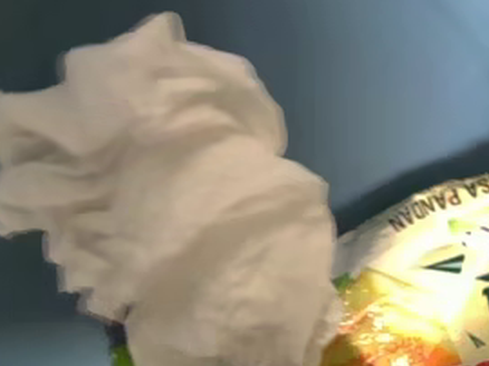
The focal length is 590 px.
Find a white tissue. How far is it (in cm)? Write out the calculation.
Location: (142, 171)
Edges: (84, 295), (282, 123)
Span in the image = sqrt((282 - 84)^2 + (295 - 123)^2) = 262 px
Physical span ≈ 5.1 cm
Depth = focal length * physical span / span in the image = 590 * 5.1 / 262 = 11.5 cm
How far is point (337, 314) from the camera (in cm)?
11.1
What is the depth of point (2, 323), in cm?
11.5
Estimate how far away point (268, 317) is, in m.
0.094
